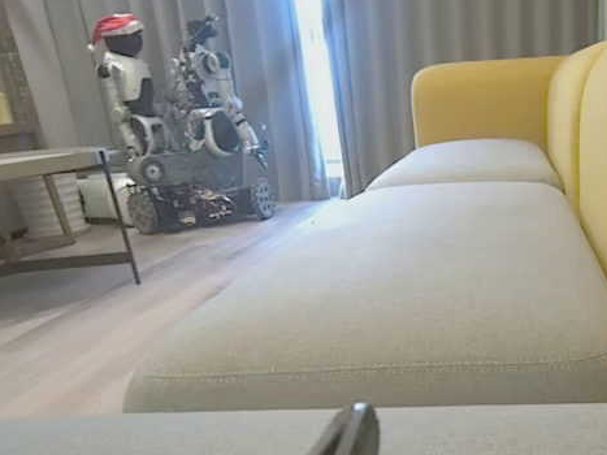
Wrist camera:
> Does the spot at pixel (117, 120) fall at a range of less than 200 centimeters from the camera? Return a boolean.
False
> What's nearer the camera in this picture, the spot at pixel (195, 186) or the spot at pixel (52, 83)?
The spot at pixel (195, 186).
> depth of the spot at pixel (467, 273)
79 centimeters.
> camera to the spot at pixel (183, 434) distance pls
46 centimeters.
